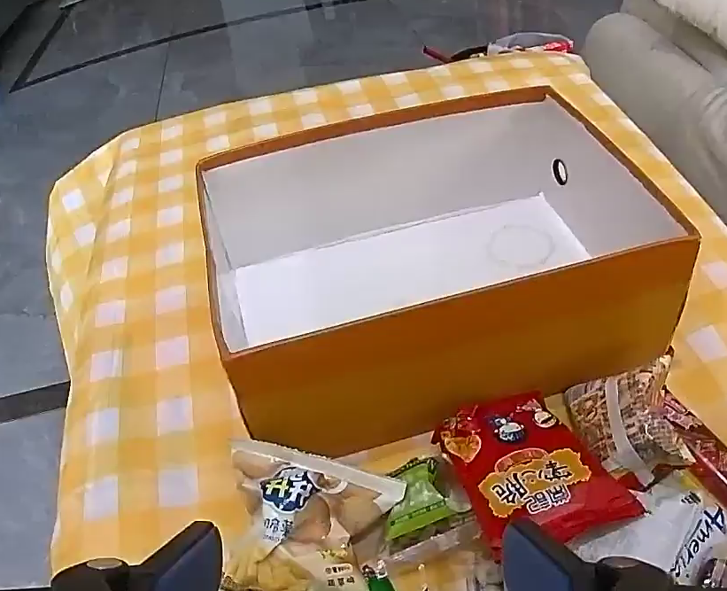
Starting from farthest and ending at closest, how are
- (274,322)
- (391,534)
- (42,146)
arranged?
1. (42,146)
2. (274,322)
3. (391,534)

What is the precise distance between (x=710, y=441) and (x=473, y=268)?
0.234 metres

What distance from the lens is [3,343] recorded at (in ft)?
3.736

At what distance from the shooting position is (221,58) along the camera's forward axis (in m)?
1.997

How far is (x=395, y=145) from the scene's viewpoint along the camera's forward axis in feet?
1.709

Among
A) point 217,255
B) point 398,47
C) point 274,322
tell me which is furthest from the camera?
point 398,47

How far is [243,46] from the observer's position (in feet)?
6.732

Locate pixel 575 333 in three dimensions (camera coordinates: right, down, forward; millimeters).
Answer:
(130, 22, 394)

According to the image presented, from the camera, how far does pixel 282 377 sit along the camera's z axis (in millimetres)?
353

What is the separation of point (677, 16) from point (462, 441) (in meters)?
0.757

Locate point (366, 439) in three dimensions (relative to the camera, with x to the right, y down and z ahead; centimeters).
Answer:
(0.2, 9.0, 40.9)

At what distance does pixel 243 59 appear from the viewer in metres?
1.968

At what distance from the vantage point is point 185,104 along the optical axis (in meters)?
1.769

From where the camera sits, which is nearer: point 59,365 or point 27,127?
point 59,365

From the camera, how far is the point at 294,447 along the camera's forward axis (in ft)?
1.298

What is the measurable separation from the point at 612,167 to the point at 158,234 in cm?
41.2

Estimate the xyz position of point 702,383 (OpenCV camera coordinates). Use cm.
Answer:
(24.1, 5.7, 42.4)

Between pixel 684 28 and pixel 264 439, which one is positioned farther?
pixel 684 28

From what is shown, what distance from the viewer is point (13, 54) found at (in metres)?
2.489

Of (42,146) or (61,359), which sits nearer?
(61,359)

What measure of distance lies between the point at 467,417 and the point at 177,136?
537mm

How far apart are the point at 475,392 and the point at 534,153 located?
0.821ft

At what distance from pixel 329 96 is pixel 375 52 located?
1.206 meters
